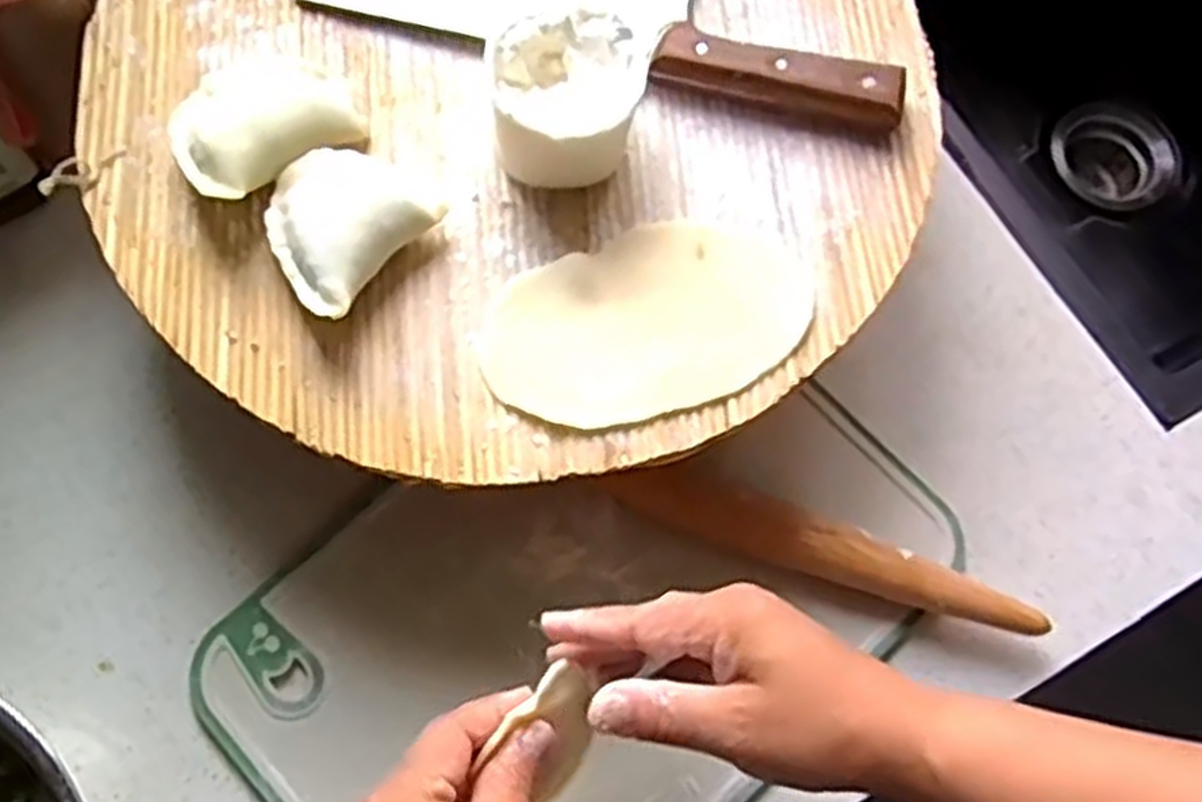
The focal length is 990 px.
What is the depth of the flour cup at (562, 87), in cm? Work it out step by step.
Edges: (575, 5), (575, 189)
Physical size ≈ 8.6 cm
Apparent size = 189 - 5 = 184 px
Depth = focal length · physical size / apparent size = 990 · 8.6 / 184 = 46.3 cm
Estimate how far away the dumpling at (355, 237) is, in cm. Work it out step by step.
Edges: (296, 297), (420, 175)
Physical size ≈ 8.0 cm
Apparent size = √((420 - 296)² + (297 - 175)²) = 174 px
Depth = focal length · physical size / apparent size = 990 · 8.0 / 174 = 45.5 cm
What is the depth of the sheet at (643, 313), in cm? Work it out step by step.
Edges: (485, 382), (806, 267)
Physical size ≈ 15.8 cm
Apparent size = √((806 - 485)² + (382 - 267)²) = 341 px
Depth = focal length · physical size / apparent size = 990 · 15.8 / 341 = 45.9 cm
